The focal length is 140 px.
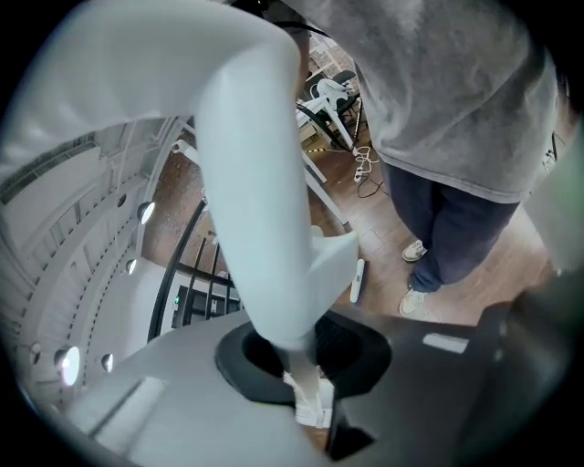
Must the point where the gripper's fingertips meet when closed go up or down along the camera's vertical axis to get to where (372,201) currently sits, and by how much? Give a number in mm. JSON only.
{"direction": "up", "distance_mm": 324}

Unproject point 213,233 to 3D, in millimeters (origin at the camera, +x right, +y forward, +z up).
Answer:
(-564, 861, -6)

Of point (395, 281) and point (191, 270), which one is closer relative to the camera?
point (395, 281)

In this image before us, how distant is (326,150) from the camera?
83.28 inches

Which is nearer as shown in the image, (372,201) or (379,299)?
(379,299)

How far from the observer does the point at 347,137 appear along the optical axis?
1.327 m

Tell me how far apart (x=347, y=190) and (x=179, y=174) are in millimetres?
4123

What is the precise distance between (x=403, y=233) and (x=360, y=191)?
592 millimetres

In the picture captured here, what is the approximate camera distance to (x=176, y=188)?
3107mm

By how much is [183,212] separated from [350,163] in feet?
15.367

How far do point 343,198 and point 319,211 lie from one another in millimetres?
291

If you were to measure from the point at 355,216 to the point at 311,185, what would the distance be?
521 millimetres

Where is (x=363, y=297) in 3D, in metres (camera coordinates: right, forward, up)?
(0.440, 0.801, -0.428)

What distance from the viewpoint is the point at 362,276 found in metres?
0.879

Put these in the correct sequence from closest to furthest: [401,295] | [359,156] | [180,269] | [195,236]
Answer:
[401,295]
[180,269]
[359,156]
[195,236]

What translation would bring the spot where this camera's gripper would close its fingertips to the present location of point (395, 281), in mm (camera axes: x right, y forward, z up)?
(610, 616, -253)

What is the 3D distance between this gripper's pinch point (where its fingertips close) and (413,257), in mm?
927

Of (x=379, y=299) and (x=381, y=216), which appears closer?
(x=379, y=299)

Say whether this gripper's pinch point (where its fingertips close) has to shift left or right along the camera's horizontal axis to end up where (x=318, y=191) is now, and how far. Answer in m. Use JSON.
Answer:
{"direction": "right", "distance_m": 0.141}

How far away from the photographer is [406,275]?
0.698m

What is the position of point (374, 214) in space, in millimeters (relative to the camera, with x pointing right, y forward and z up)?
(638, 1035, 142)

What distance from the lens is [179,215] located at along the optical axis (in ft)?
11.981

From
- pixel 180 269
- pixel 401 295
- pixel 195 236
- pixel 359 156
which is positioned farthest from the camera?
pixel 195 236

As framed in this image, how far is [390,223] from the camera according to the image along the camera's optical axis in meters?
0.918

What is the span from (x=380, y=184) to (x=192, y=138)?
13.017 feet

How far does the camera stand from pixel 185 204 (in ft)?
11.517

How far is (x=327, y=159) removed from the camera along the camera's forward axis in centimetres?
195.3
